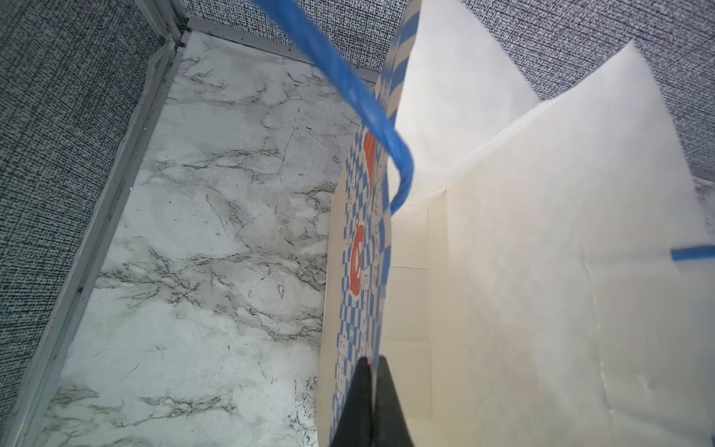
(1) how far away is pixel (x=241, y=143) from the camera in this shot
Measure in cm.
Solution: 34.8
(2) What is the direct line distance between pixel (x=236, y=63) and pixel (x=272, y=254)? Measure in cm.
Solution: 27.6
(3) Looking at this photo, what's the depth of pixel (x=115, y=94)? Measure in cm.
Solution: 34.4
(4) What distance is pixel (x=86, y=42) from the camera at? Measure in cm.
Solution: 29.7
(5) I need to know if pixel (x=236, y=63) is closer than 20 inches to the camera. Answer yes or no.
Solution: yes
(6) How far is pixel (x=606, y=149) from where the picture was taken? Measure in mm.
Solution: 130
